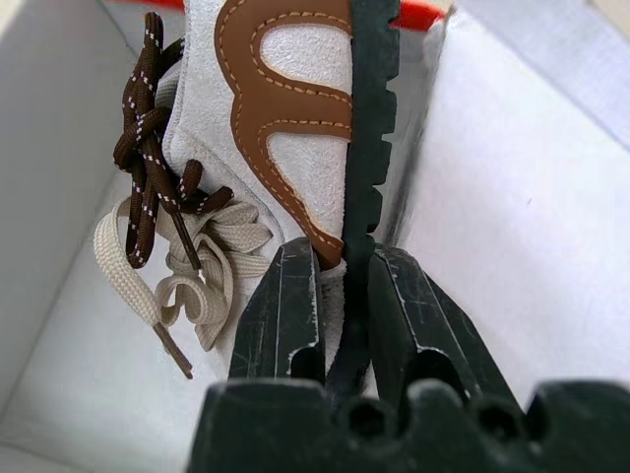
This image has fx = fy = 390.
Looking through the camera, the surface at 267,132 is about 9.8 centimetres away.
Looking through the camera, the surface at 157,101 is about 11.1 centimetres away.
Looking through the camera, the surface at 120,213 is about 11.4 centimetres away.
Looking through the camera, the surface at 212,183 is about 11.2 centimetres away.
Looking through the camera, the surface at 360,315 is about 10.1 centimetres away.
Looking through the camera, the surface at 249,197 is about 11.2 centimetres away.
